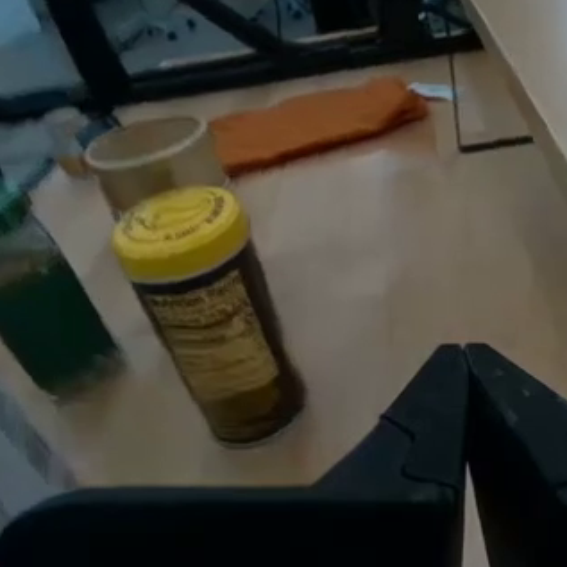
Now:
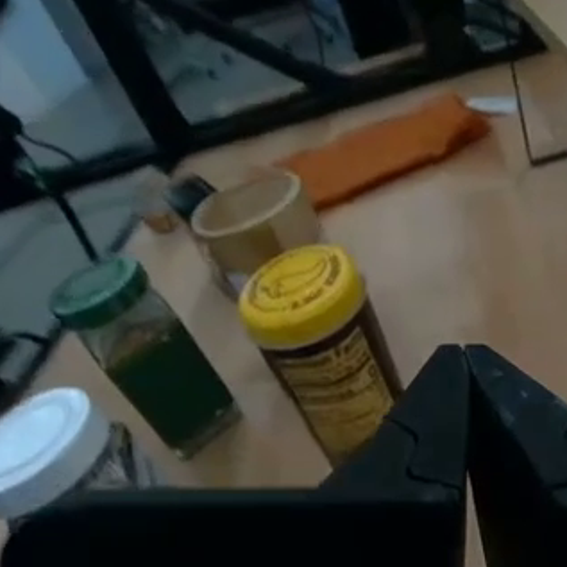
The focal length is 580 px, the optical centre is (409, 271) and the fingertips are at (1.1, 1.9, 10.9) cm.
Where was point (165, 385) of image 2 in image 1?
[38, 321]
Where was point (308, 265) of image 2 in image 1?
[192, 203]
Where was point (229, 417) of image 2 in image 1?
[110, 365]
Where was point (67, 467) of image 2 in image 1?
out of view
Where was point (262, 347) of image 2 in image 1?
[133, 282]
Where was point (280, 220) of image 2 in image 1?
[180, 163]
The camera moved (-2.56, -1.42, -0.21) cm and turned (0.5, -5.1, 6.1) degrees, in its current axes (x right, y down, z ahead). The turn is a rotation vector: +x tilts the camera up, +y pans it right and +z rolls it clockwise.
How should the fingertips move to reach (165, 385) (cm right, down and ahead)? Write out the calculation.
Match in image 1: (38, 321)
Lens distortion: small
With the camera's turn undone = (38, 321) rotated by (-0.5, 5.1, -6.1) degrees = (114, 358)
Parallax in x = 114 − 165 = -51 px
Pixels from centre = 114 − 409 = -295 px
Depth = (focal length × move right − pixels from centre × move ahead) / parallax = (580 × (-2.56) − (-295) × (-0.21)) / (-51) = (-1484.8 − 61.95) / (-51) = -1546.75 / (-51) = 30.3 cm
Right of the camera = (x − centre x) × depth / focal length = (165 − 409) × 30.3 / 580 = -12.7 cm
Down from the camera = (y − centre y) × depth / focal length = (385 − 271) × 30.3 / 580 = 6.0 cm
Offset = (right, down, depth) − fingertips = (-12.7, 6.0, 30.3) − (1.1, 1.9, 10.9) = (-13.8, 4.1, 19.4) cm
Would the fingertips close on that exact spot? no
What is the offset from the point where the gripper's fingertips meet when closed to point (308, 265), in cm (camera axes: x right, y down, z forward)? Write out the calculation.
Match in image 1: (192, 203)
Lens distortion: small
With the camera's turn undone = (192, 203) rotated by (-0.5, 5.1, -6.1) degrees = (244, 230)
Parallax in x = 244 − 308 = -64 px
Pixels from centre = 244 − 409 = -165 px
Depth = (focal length × move right − pixels from centre × move ahead) / parallax = (580 × (-2.56) − (-165) × (-0.21)) / (-64) = (-1484.8 − 34.65) / (-64) = -1519.45 / (-64) = 23.7 cm
Right of the camera = (x − centre x) × depth / focal length = (308 − 409) × 23.7 / 580 = -4.1 cm
Down from the camera = (y − centre y) × depth / focal length = (265 − 271) × 23.7 / 580 = -0.2 cm
Offset = (right, down, depth) − fingertips = (-4.1, -0.2, 23.7) − (1.1, 1.9, 10.9) = (-5.2, -2.1, 12.8) cm
Would the fingertips close on that exact spot? no
